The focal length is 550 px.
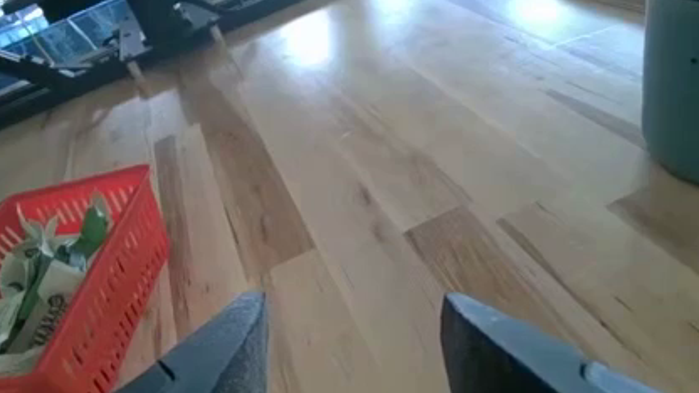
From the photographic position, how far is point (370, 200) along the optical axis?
0.332 metres

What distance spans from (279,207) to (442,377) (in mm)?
166

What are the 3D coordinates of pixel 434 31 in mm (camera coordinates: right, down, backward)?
(74, -147, -503)

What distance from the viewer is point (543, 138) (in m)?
0.336

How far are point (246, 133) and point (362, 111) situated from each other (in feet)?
0.319

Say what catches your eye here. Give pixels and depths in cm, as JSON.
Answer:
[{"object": "Stevia packets", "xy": [15, 294], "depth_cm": 26.8}]

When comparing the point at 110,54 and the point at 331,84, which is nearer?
the point at 331,84

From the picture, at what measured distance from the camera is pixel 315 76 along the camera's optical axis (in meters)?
0.499

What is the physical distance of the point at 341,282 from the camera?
0.282 meters

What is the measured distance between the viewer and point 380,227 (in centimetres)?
31.0

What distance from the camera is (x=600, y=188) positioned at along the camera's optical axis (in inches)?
11.40

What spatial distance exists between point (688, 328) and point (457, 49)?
302 millimetres

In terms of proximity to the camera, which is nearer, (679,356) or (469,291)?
(679,356)

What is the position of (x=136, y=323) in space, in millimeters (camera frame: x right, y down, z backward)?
(-117, 70, -290)

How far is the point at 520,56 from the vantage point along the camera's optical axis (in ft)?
1.397

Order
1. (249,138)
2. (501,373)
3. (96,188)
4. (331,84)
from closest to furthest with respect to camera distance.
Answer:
(501,373), (96,188), (249,138), (331,84)

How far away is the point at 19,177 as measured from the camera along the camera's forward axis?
0.498 m

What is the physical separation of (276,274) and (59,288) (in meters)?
0.111
